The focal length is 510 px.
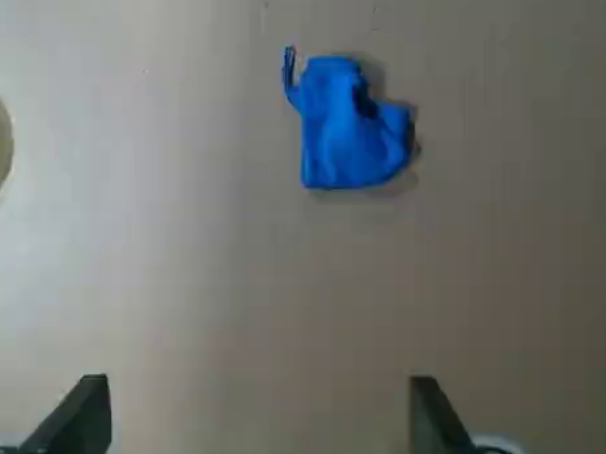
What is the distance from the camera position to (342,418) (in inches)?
25.67

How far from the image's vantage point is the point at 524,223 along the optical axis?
1.972 feet

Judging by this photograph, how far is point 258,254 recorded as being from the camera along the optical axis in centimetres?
60.1

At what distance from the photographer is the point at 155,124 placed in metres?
0.564

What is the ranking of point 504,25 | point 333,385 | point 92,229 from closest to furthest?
1. point 504,25
2. point 92,229
3. point 333,385

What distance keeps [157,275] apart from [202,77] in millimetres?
237

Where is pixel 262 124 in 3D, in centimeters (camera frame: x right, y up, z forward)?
(-4.6, 11.6, 56.8)

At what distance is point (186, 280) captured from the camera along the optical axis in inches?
23.86

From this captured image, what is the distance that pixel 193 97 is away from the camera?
55.9cm

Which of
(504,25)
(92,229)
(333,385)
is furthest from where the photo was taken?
(333,385)

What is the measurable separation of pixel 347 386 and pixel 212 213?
0.273 meters

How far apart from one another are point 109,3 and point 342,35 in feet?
0.843

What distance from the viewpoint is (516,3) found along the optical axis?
54.6 cm

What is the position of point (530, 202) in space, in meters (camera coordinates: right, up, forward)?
(0.266, 0.030, 0.596)

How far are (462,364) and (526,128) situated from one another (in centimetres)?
29.5

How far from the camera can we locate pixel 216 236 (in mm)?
595

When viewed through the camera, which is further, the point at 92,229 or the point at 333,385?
the point at 333,385

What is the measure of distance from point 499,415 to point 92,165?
58.6cm

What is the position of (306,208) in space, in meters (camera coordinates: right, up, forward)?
(0.004, 0.022, 0.591)

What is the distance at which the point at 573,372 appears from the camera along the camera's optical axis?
0.646 meters

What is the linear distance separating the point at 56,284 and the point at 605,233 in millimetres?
657

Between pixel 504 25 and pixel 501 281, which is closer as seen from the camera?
pixel 504 25

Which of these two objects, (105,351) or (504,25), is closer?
(504,25)
